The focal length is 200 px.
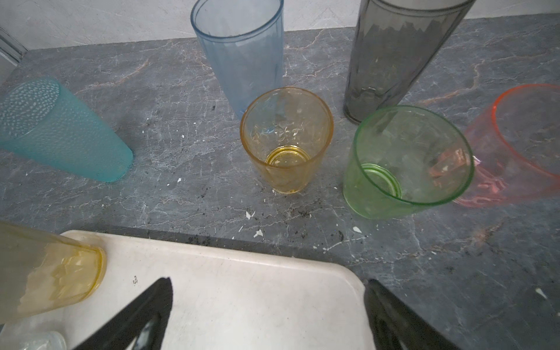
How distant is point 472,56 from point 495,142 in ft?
0.779

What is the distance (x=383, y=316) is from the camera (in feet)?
0.235

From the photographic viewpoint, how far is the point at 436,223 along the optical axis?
0.211 meters

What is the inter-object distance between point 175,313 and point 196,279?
3.5cm

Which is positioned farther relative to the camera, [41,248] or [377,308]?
[41,248]

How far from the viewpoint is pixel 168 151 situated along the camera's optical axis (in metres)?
0.294

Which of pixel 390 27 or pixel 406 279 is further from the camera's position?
pixel 406 279

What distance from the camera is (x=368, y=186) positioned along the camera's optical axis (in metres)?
0.150

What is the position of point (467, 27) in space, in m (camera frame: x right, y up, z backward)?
(0.318, 0.221, -0.314)

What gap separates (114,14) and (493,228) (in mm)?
682

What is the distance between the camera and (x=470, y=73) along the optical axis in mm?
280

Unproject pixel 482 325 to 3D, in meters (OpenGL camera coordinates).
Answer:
(0.191, -0.124, -0.175)

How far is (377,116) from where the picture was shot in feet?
0.544

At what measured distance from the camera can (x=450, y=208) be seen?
0.215 m

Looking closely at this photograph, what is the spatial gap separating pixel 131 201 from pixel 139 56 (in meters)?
0.294

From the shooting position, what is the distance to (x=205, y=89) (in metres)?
0.334

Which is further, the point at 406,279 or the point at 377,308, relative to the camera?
the point at 406,279
